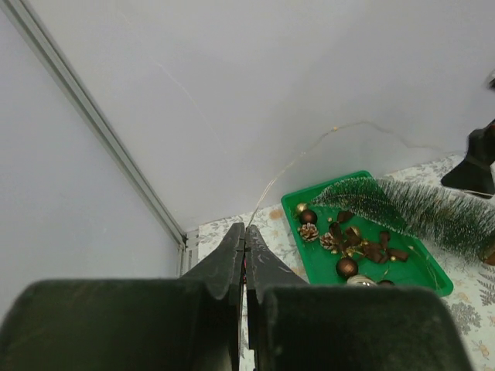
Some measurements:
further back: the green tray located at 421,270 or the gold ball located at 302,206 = the gold ball
